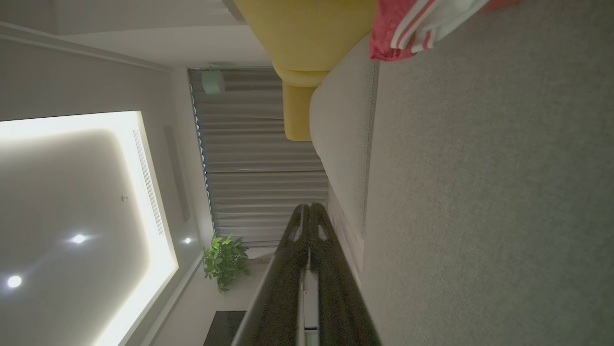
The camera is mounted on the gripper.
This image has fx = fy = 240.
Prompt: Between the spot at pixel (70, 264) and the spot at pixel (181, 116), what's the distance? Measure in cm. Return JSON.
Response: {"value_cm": 227.5}

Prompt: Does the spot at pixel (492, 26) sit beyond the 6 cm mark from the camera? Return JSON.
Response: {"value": true}

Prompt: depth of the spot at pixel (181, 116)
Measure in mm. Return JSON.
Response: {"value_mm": 3456}

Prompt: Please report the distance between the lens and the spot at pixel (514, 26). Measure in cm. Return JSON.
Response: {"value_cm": 12.8}

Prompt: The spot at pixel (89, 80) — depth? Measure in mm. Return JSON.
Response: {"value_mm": 2049}

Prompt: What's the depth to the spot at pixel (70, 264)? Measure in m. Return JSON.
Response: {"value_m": 2.072}

